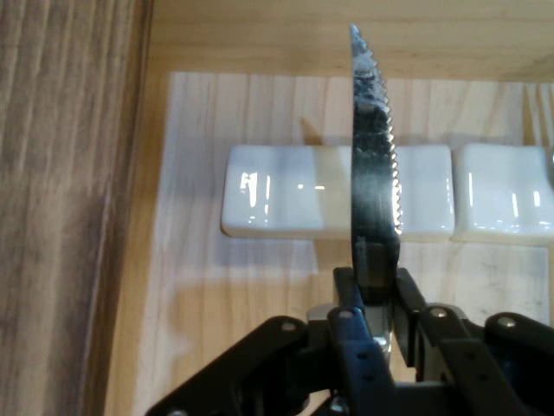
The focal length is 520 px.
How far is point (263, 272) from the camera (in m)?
0.254
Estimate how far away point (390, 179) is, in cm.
16.6
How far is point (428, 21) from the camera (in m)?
0.207
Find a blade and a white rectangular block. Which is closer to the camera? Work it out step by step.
Blade: pixel (376, 199), depth: about 16.7 cm
White rectangular block: pixel (286, 191), depth: about 24.1 cm
Comparison: 16.7 < 24.1
Closer to the camera: blade
